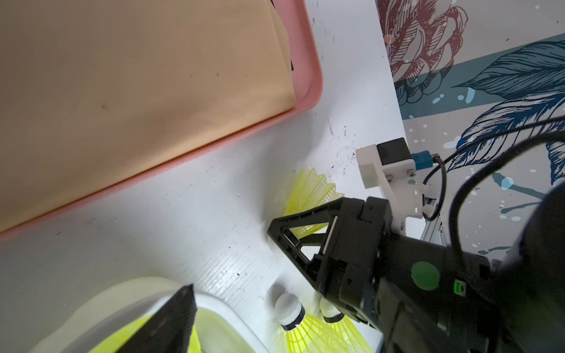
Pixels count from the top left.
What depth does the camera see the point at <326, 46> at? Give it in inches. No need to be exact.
About 11 inches
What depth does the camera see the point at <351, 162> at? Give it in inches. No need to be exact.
About 13 inches
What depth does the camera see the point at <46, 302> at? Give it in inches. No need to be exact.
About 5 inches
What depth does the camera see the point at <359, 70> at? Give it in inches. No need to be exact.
About 13 inches
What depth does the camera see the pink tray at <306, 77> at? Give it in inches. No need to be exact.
About 10 inches
